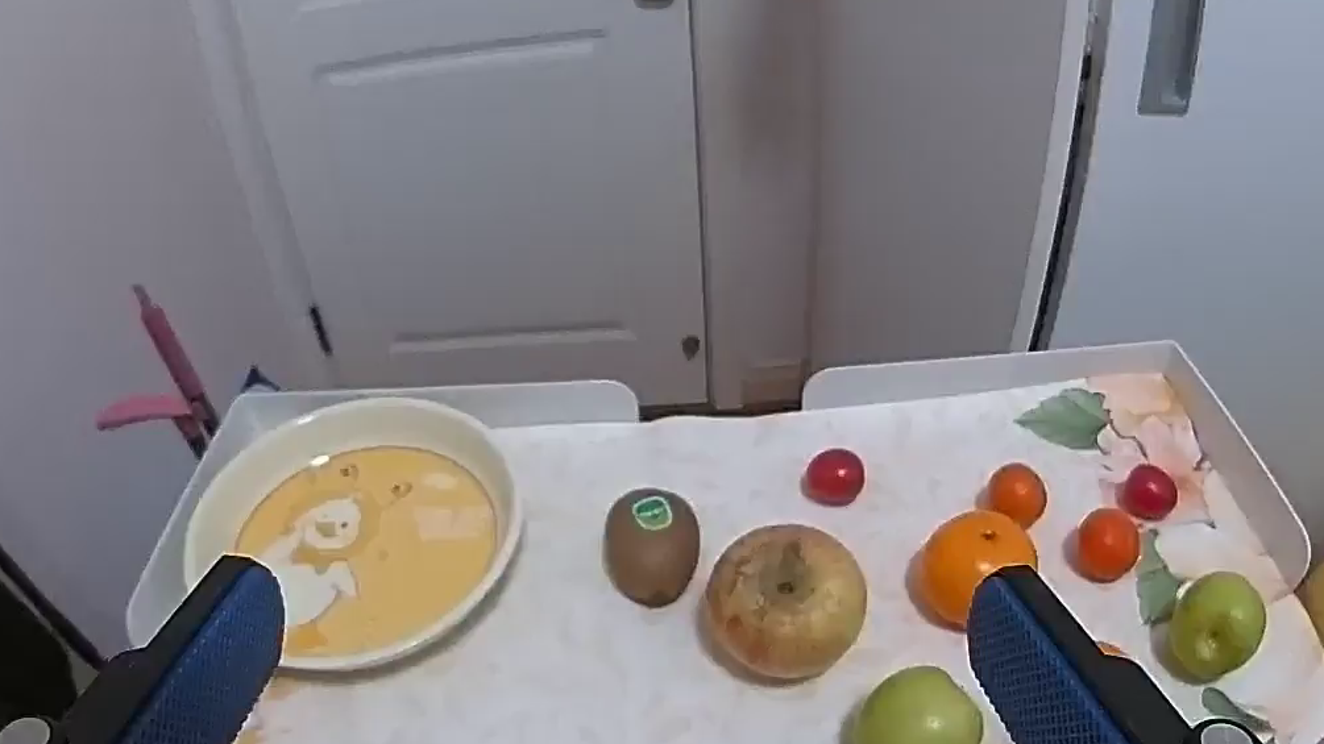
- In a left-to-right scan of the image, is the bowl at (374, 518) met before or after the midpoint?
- Before.
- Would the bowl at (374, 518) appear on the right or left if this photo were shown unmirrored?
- Left.
